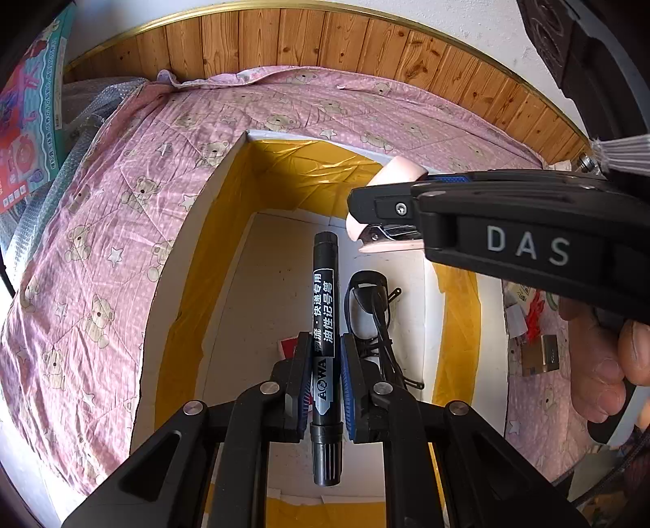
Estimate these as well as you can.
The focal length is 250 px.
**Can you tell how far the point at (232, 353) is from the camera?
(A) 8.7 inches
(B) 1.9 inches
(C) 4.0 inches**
(A)

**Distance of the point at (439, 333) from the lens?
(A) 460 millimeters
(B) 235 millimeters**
(B)

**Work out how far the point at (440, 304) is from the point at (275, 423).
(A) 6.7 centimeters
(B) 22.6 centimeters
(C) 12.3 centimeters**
(B)

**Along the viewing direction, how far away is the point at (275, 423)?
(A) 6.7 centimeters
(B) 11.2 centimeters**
(A)

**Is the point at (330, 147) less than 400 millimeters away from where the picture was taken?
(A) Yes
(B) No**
(A)

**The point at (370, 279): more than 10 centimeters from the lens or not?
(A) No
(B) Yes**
(B)

